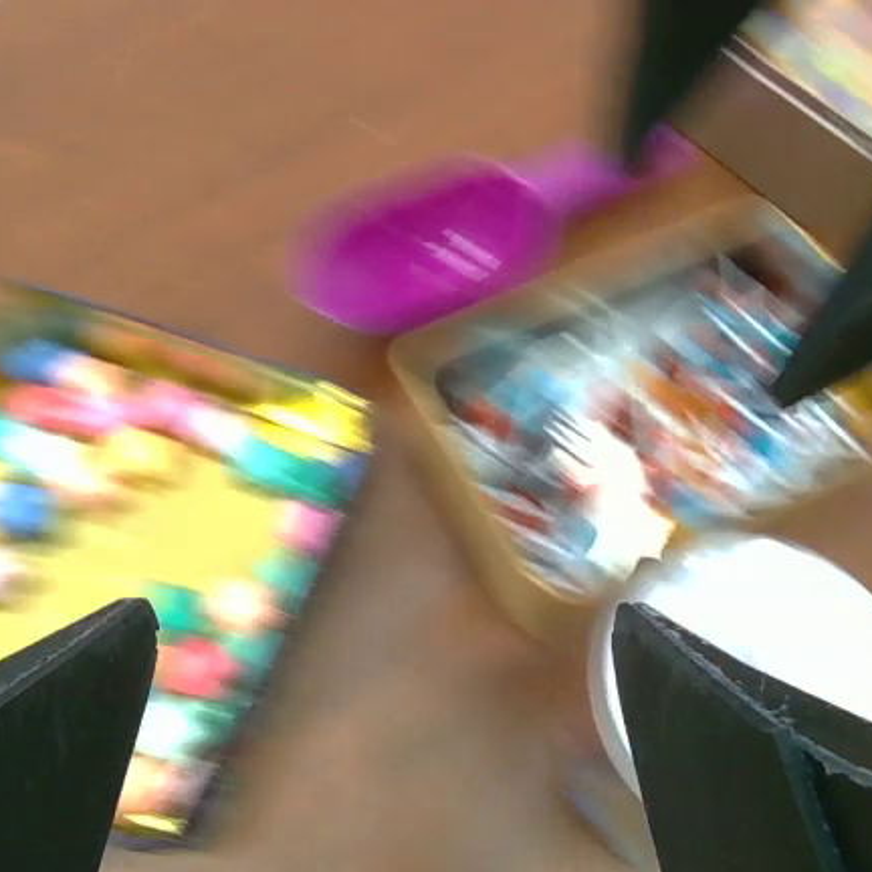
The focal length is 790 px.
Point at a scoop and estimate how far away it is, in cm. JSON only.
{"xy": [424, 247], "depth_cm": 37.4}
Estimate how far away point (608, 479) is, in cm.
33.0
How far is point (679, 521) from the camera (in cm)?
31.9
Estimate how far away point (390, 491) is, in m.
0.334
